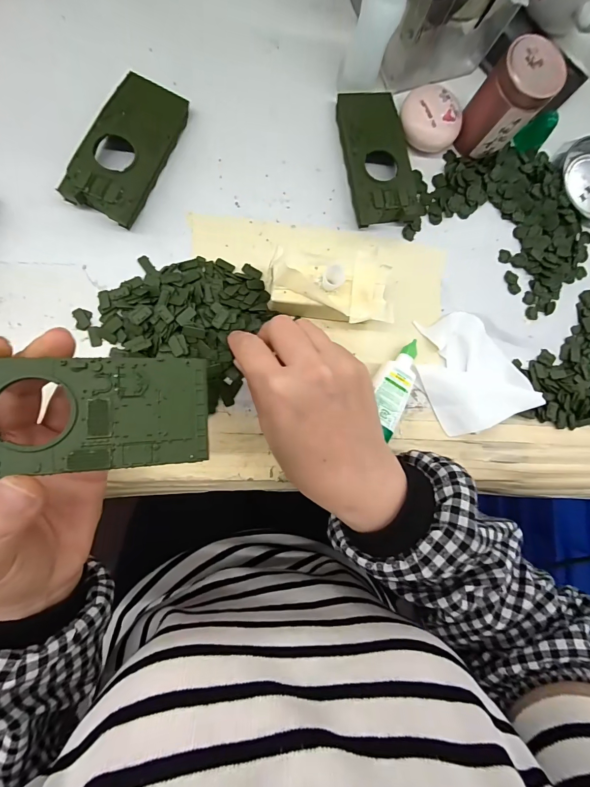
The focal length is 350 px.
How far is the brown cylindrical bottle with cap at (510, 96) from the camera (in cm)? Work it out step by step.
Edges: (550, 40), (464, 156)
Real size ≈ 10.9 cm
Size in pixels = √((550 - 464)² + (156 - 40)²) = 144 px
Depth = focal length · real size / size in pixels = 350 · 10.9 / 144 = 26.5 cm
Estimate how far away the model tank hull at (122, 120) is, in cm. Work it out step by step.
Edges: (158, 85), (93, 209)
Real size ≈ 9.9 cm
Size in pixels = √((158 - 93)² + (209 - 85)²) = 140 px
Depth = focal length · real size / size in pixels = 350 · 9.9 / 140 = 24.8 cm
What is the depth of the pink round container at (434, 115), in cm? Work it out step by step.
Edges: (430, 84), (430, 154)
Real size ≈ 5.6 cm
Size in pixels = 154 - 84 = 70 px
Depth = focal length · real size / size in pixels = 350 · 5.6 / 70 = 28.0 cm
